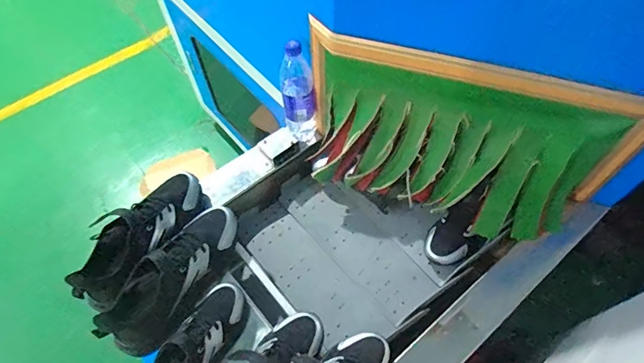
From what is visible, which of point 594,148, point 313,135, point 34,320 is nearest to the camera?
point 594,148

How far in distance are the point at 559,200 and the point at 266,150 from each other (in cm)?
60.1

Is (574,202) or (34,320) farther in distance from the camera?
(34,320)

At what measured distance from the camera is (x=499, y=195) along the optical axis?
2.601 ft

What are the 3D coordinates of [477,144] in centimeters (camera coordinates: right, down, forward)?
(29.2, -6.9, 78.8)

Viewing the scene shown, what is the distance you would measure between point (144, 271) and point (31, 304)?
1.598 metres

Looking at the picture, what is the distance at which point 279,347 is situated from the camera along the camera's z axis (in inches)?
26.63

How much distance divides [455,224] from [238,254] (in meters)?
0.425

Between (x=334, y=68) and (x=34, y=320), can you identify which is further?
(x=34, y=320)

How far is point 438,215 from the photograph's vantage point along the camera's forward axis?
0.848m

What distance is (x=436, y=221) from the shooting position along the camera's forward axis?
2.793 feet

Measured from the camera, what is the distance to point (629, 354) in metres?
0.490

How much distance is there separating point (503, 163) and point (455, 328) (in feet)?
1.021

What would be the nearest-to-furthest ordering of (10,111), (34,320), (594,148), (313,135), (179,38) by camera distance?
1. (594,148)
2. (313,135)
3. (179,38)
4. (34,320)
5. (10,111)

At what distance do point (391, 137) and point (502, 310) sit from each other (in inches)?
15.05

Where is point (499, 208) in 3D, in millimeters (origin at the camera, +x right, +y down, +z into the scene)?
(344, 52, 804)

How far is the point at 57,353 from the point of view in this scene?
1811mm

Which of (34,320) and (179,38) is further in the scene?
(34,320)

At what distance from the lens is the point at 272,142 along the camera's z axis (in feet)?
3.052

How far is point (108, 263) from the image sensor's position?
733 millimetres

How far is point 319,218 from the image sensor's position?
36.60 inches

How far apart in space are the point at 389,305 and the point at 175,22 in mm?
1202

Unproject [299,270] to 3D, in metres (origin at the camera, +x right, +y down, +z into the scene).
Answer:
(-0.045, 0.184, 0.875)
